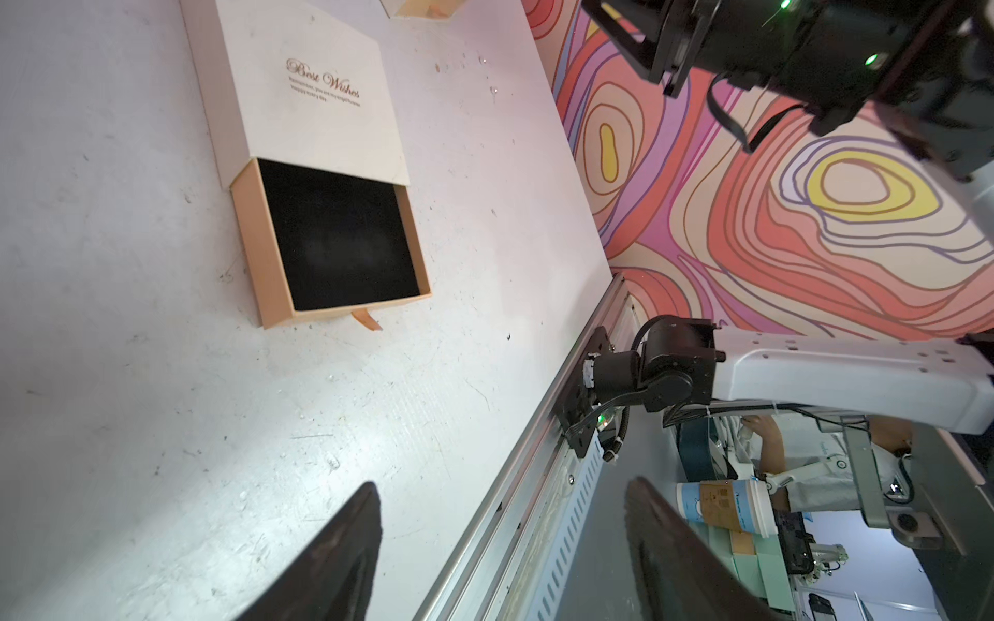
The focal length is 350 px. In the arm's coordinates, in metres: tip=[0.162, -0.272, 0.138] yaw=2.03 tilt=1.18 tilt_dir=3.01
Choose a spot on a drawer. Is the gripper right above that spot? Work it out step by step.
Drawer: at (335, 237)
Spot straight below the gripper: (285, 486)
Gap right in the image ≈ -0.013 m (measured parallel to the ground, though from here the point appears right of the landing spot)
Gap up in the image ≈ 0.112 m
Image right, in the arm's axes = (cos(yaw), sin(yaw)) = (cos(2.03), sin(2.03)) = (-0.443, 0.896)
Image up, in the arm's axes = (-sin(yaw), cos(yaw)) = (-0.896, -0.443)
Move = gap right × image right + gap up × image up = -0.013 × (-0.443, 0.896) + 0.112 × (-0.896, -0.443) = (-0.095, -0.061) m
New position = tip + move = (0.162, -0.272) + (-0.095, -0.061) = (0.067, -0.333) m
Length of the move = √((-0.095)² + (-0.061)²) = 0.113 m
Lined up (within 0.02 m)? 0.113 ≥ 0.02, so no
